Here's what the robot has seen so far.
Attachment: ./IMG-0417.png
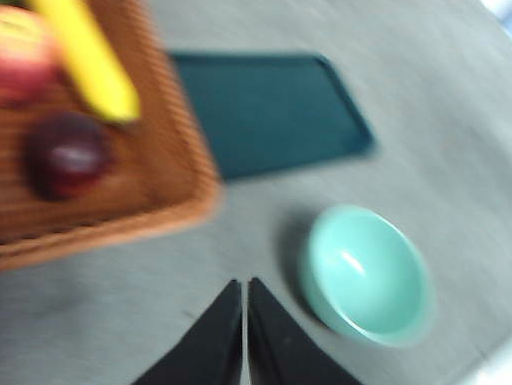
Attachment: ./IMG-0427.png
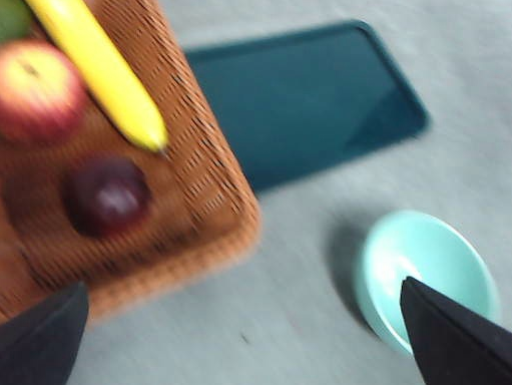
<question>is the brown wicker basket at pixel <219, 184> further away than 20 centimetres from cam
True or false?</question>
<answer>True.</answer>
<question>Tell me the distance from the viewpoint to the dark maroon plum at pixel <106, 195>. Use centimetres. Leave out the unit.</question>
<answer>30.2</answer>
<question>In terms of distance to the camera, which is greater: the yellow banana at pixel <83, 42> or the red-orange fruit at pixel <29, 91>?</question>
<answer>yellow banana</answer>
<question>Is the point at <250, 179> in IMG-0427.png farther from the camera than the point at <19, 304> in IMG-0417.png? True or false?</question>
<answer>True.</answer>
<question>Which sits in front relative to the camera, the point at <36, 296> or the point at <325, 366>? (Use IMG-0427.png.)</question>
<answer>point at <36, 296></answer>
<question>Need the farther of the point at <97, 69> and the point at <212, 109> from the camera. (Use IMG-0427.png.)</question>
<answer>point at <212, 109></answer>
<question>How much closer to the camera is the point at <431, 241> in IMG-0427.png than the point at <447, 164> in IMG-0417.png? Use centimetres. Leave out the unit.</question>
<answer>20.0</answer>
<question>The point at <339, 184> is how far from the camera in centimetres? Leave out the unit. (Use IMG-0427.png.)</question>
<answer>45.7</answer>
